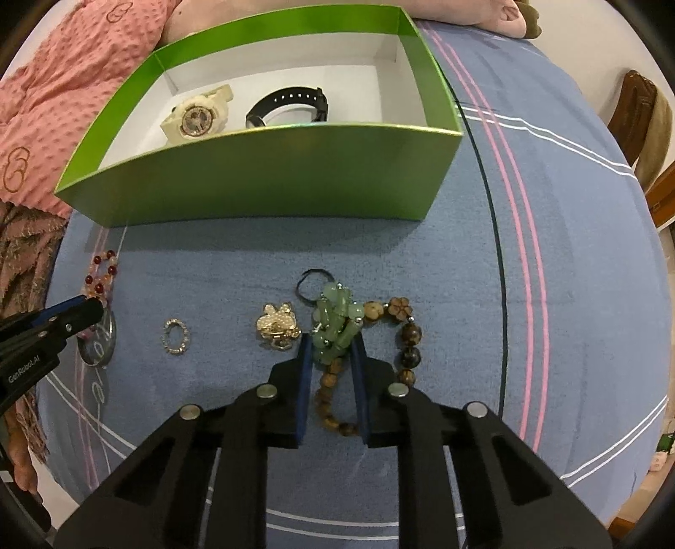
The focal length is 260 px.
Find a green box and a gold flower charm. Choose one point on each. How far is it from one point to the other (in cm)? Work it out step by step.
Green box: at (383, 164), depth: about 10.3 cm
Gold flower charm: at (277, 327), depth: about 12.5 cm
Offset across the image: about 8.8 cm
Depth offset = 12.5 - 10.3 = 2.2 cm
Straight-line distance = sqrt(offset across the image^2 + depth offset^2) = sqrt(8.8^2 + 2.2^2) = 9.1 cm
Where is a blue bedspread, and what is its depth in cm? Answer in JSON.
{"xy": [552, 313], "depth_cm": 12.5}
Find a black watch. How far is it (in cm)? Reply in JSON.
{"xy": [289, 96], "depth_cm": 17.1}
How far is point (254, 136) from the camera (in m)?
0.09
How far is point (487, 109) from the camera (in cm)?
17.9
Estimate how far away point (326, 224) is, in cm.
15.3
